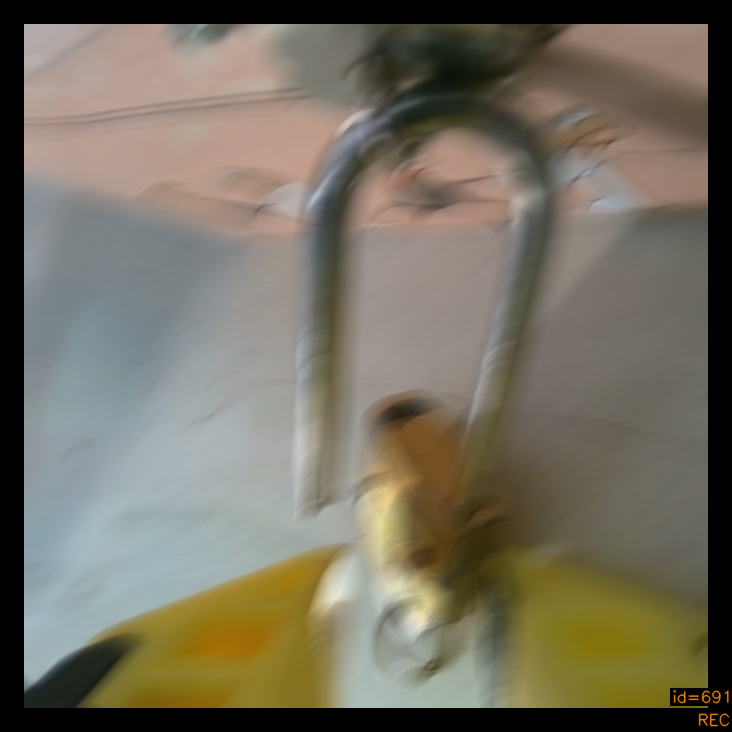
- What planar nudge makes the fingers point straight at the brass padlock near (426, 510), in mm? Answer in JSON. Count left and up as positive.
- {"left_mm": -2, "up_mm": 17}
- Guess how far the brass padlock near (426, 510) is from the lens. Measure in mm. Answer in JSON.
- {"value_mm": 83}
